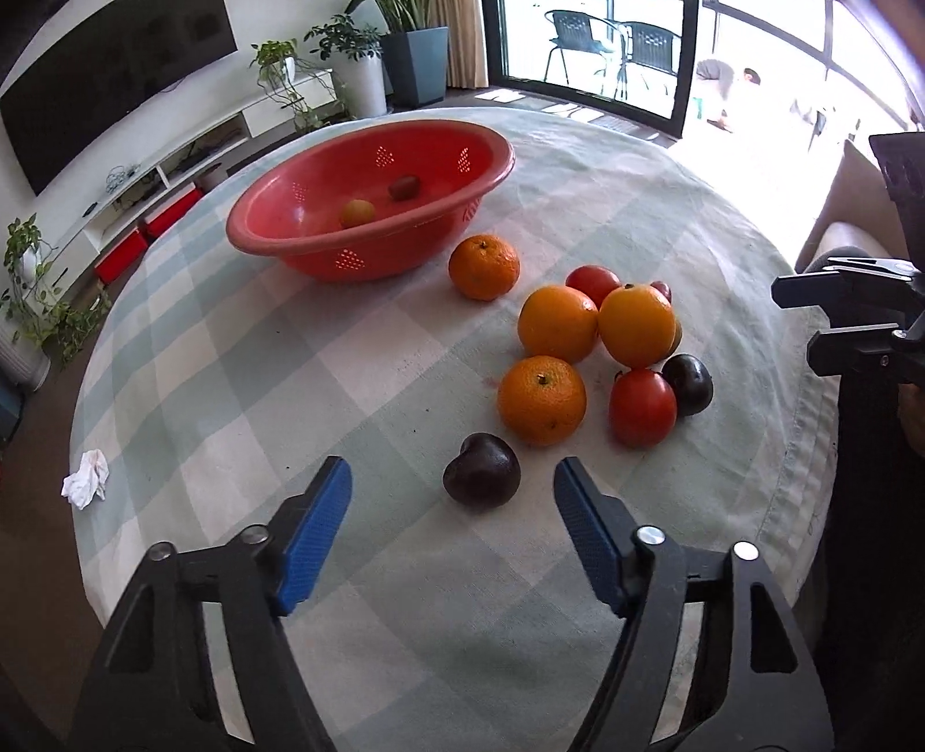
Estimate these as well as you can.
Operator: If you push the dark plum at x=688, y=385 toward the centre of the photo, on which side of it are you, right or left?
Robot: Right.
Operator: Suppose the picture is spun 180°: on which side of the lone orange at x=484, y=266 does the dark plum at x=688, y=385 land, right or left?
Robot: Left.
